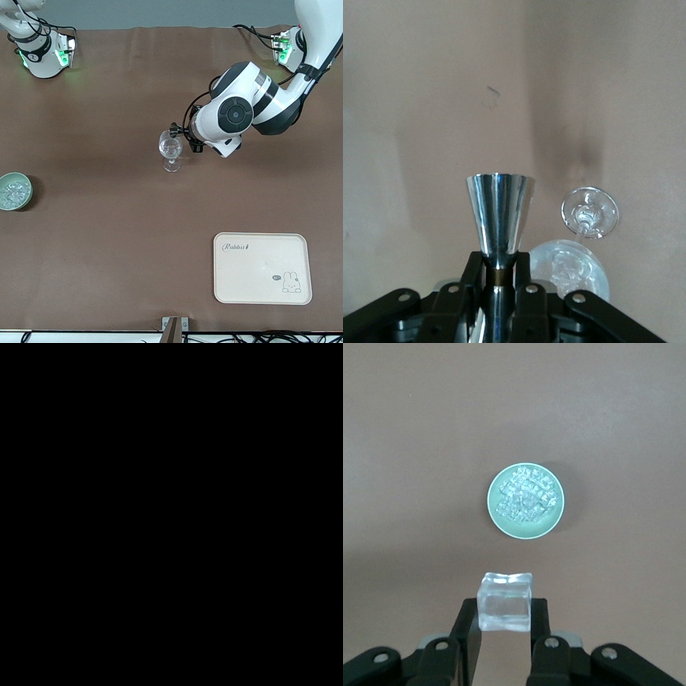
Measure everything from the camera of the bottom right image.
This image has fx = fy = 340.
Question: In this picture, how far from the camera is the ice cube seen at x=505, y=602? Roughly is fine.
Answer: approximately 0.15 m

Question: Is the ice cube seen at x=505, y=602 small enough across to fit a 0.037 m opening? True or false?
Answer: true

